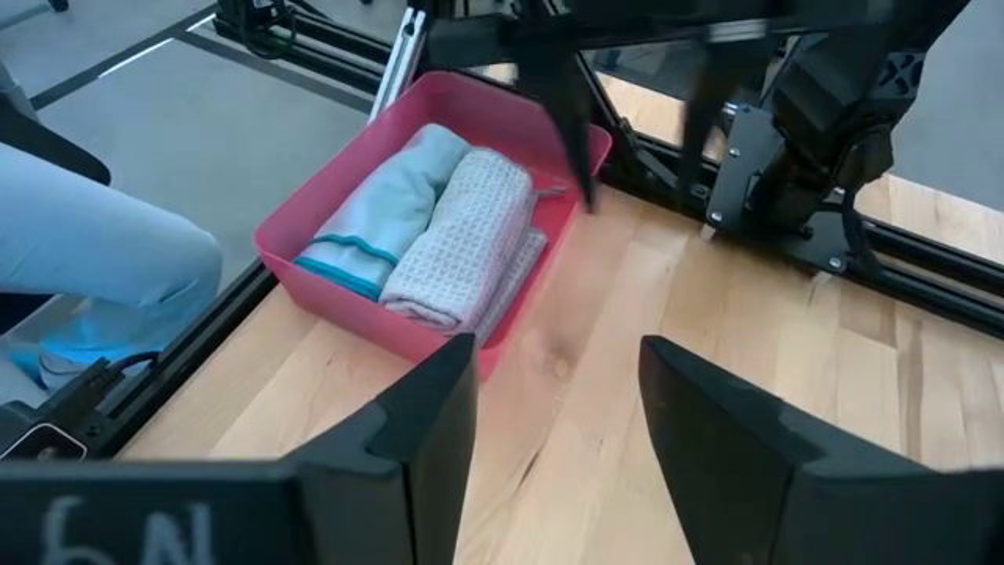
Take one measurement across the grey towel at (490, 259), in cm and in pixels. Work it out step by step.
Actual span ≈ 8.4 cm
Edges: (431, 223), (524, 280)
Span in pixels = √((524 − 431)² + (280 − 223)²) = 109 px
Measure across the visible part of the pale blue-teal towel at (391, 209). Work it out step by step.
Actual span ≈ 6.0 cm
Edges: (359, 187), (422, 230)
Span in pixels = √((422 − 359)² + (230 − 187)²) = 76 px
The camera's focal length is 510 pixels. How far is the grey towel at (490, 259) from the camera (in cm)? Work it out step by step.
Depth = focal length × actual span / span in pixels = 510 × 8.4 / 109 = 39.3 cm
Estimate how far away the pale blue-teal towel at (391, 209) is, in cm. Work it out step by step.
Depth = focal length × actual span / span in pixels = 510 × 6.0 / 76 = 40.3 cm
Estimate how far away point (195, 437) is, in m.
0.319
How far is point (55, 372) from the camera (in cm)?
31.3
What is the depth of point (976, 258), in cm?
46.5
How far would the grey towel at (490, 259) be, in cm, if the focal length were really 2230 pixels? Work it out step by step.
Depth = focal length × actual span / span in pixels = 2230 × 8.4 / 109 = 171.9 cm
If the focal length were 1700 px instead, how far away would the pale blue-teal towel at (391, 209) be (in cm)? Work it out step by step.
Depth = focal length × actual span / span in pixels = 1700 × 6.0 / 76 = 134.2 cm
